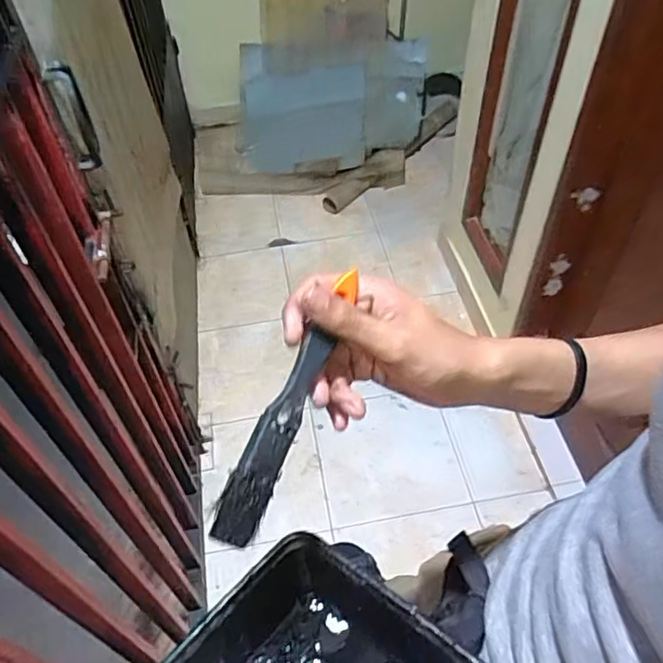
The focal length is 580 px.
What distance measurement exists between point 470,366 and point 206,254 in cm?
224.7

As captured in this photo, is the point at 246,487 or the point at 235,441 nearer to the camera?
the point at 246,487

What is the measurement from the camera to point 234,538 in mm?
328

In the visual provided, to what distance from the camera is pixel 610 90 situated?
1226mm

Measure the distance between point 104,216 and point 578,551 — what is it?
3.239 ft

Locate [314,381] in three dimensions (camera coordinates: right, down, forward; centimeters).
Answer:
(-1.0, 3.1, 35.3)

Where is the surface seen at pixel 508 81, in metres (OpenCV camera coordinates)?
(0.528, -0.743, 1.718)

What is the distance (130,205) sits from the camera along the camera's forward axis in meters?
1.83

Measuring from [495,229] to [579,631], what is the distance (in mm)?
1801

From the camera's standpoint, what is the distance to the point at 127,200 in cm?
182.1

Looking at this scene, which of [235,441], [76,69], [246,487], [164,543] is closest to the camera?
[246,487]

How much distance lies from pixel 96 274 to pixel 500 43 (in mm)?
1356

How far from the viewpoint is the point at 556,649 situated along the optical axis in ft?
1.24

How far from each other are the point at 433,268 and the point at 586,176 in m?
1.08

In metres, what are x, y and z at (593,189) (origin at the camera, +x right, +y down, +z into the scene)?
(0.620, -0.337, 1.366)

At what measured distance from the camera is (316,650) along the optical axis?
1.398 ft

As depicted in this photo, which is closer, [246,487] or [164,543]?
[246,487]

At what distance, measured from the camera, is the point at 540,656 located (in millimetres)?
392

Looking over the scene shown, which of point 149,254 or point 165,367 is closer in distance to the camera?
point 165,367

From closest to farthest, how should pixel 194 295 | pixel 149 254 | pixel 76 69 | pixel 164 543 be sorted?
pixel 164 543
pixel 76 69
pixel 149 254
pixel 194 295

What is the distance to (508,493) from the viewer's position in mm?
1687

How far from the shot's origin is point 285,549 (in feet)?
1.40

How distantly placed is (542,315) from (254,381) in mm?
962
